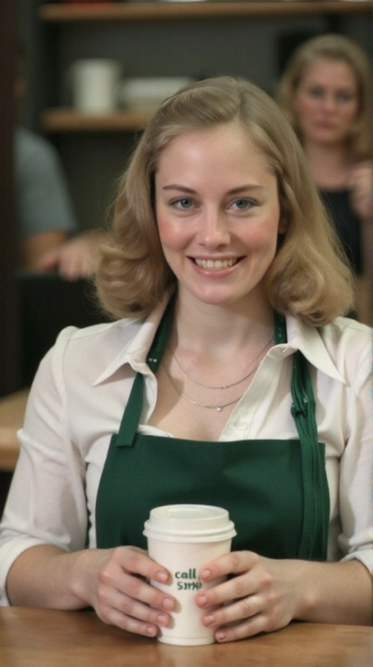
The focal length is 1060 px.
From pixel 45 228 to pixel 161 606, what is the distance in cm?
226

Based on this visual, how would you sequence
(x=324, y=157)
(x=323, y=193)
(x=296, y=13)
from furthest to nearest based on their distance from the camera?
(x=296, y=13), (x=324, y=157), (x=323, y=193)

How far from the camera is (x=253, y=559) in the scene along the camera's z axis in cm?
121

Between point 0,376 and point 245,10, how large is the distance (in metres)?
2.36

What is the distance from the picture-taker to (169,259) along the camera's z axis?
60.0 inches

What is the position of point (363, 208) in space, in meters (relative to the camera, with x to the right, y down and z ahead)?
(0.35, -0.24, 2.06)

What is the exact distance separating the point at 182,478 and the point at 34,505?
0.26 m

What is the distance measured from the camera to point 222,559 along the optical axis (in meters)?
1.15

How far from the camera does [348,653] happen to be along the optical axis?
3.74ft

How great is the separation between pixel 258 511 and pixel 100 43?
336 centimetres

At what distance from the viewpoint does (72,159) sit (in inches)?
175

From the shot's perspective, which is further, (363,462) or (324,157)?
(324,157)

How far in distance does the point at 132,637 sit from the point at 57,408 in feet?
1.51

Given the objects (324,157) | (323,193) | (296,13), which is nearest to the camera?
(323,193)

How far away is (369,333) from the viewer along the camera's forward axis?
161cm

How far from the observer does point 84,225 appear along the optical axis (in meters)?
4.54

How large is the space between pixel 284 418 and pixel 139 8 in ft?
10.2

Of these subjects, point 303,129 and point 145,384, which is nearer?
point 145,384

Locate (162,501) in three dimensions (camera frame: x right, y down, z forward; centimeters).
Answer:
(-3, 23, 142)

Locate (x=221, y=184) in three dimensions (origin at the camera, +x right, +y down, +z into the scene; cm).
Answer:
(5, -20, 144)

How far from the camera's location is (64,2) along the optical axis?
4.31 m

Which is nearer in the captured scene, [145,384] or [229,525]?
[229,525]

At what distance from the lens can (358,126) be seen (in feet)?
10.6
